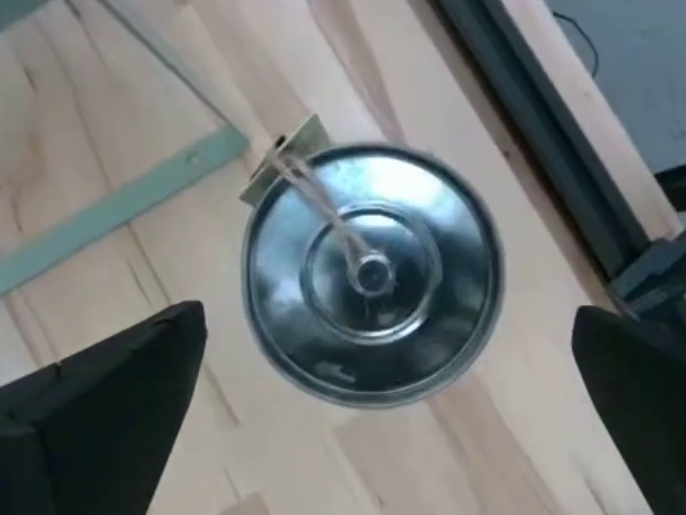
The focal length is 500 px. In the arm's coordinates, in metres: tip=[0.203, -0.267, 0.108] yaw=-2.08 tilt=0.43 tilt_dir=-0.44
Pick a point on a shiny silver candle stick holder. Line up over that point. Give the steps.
Shiny silver candle stick holder: pixel (372, 273)
Where the gripper would land: (387, 315)
Gap right in the picture: about -0.004 m
Gap up in the picture: about 0.011 m
Picture right, in the arm's axes = (cos(yaw), sin(yaw)) = (cos(-2.08), sin(-2.08)) = (-0.487, -0.873)
Picture up, in the arm's axes = (-sin(yaw), cos(yaw)) = (0.873, -0.487)
Move = gap right * picture right + gap up * picture up = -0.004 * (-0.487, -0.873) + 0.011 * (0.873, -0.487) = (0.012, -0.002) m
Goal = tip + move = (0.203, -0.267) + (0.012, -0.002) = (0.215, -0.269) m
Length of the move = sqrt(0.012^2 + (-0.002)^2) = 0.012 m
Lined up before the move (within 0.02 m)? 0.012 < 0.02, so yes
